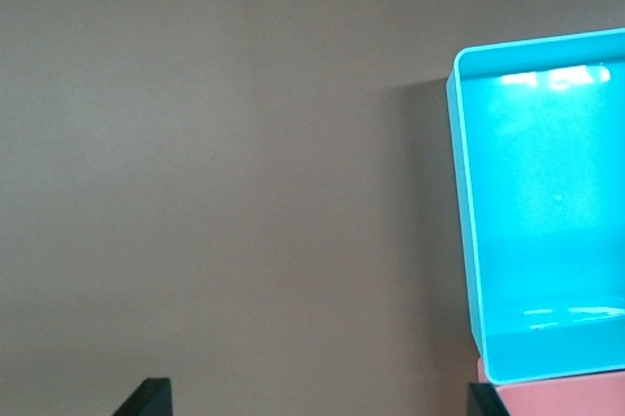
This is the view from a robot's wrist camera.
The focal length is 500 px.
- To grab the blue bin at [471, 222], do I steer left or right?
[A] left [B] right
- [B]
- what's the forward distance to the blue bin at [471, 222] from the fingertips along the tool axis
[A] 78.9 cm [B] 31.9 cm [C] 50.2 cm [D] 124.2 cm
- [B]
